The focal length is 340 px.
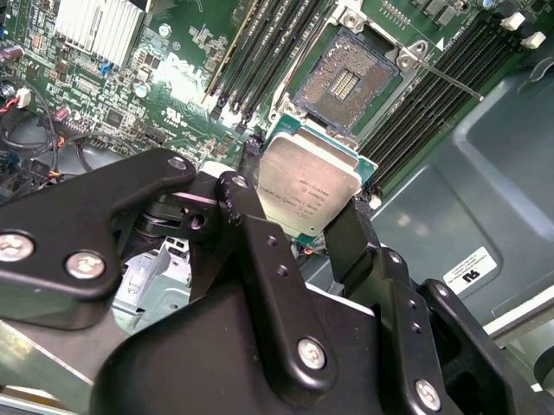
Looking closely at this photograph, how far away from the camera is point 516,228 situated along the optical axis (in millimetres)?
181

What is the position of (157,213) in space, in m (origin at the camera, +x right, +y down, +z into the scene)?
(-0.035, 0.002, 0.102)

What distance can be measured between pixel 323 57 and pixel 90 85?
0.167 metres

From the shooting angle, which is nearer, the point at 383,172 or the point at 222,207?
the point at 222,207

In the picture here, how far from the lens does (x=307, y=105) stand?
0.812 feet

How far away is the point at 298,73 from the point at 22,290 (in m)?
0.218

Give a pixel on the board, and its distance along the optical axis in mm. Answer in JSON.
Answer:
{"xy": [173, 86], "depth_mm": 245}

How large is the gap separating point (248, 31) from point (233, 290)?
19.6cm

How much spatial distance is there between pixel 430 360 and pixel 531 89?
0.222 meters

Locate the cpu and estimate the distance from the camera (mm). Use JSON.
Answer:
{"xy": [307, 181], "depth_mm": 143}

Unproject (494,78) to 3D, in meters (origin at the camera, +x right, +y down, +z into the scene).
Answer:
(0.153, -0.090, 0.237)

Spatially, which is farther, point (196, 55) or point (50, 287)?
point (196, 55)

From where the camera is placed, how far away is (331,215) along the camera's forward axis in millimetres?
151

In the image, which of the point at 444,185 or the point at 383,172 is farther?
the point at 383,172

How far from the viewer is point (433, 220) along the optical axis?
0.238 m

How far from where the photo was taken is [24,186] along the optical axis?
0.232 meters

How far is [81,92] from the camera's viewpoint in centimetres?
24.8

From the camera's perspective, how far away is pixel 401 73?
0.773ft

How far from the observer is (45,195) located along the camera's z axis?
0.070 meters
